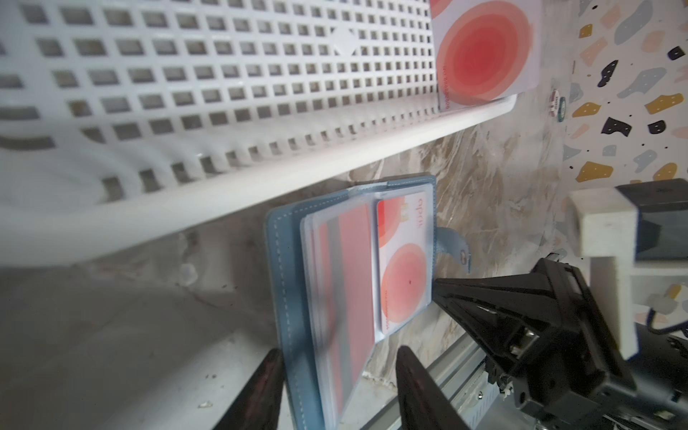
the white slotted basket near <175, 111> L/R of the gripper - left
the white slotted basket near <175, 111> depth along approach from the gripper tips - 1.3 in
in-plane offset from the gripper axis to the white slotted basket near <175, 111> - 2.3 in to the left, 3.3 in up
